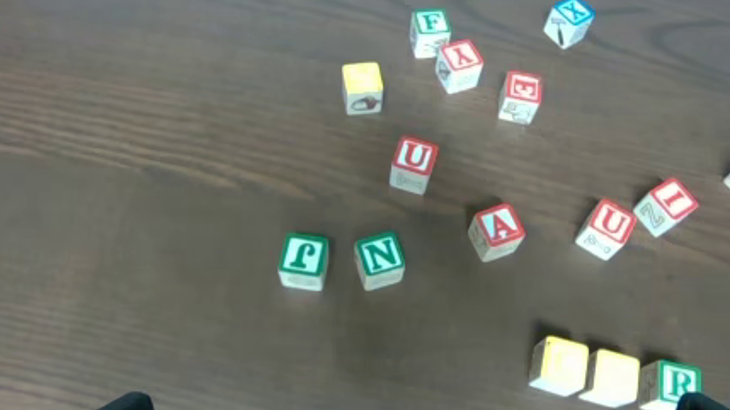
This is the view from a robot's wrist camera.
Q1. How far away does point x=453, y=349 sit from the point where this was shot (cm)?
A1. Looks like 38.8 cm.

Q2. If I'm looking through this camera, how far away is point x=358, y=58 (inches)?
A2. Depth: 20.1 in.

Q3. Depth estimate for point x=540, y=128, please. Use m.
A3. That's 0.481 m.

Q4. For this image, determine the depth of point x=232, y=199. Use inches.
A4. That's 17.3 in.

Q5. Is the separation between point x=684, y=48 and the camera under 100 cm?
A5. Yep

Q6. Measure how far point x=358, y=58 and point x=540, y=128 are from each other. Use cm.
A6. They're about 17.5 cm apart.

